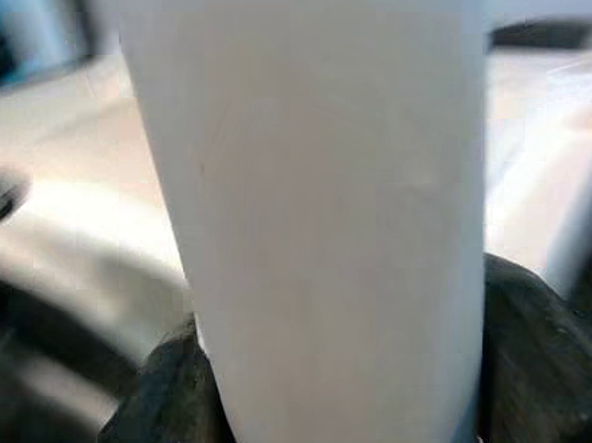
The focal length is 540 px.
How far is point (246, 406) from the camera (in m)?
0.063
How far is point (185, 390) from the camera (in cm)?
6.3
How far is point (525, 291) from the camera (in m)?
0.069
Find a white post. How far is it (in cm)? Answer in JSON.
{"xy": [338, 159], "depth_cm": 5.3}
